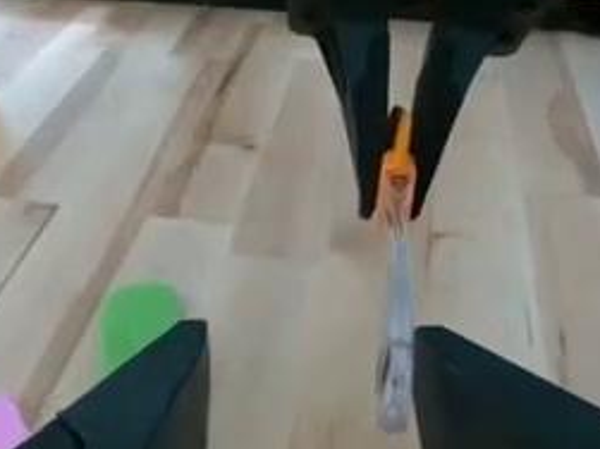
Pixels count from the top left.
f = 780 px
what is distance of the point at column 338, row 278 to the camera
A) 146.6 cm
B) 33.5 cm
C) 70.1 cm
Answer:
B)
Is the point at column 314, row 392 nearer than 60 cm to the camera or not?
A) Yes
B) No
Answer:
A)
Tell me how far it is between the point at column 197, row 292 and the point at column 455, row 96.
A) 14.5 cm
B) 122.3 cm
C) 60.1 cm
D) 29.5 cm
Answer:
A)
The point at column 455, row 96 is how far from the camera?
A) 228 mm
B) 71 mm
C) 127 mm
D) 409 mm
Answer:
A)
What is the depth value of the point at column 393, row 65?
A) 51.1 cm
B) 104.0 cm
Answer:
A)
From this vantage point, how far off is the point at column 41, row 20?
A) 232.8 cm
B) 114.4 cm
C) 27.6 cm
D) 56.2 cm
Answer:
D)
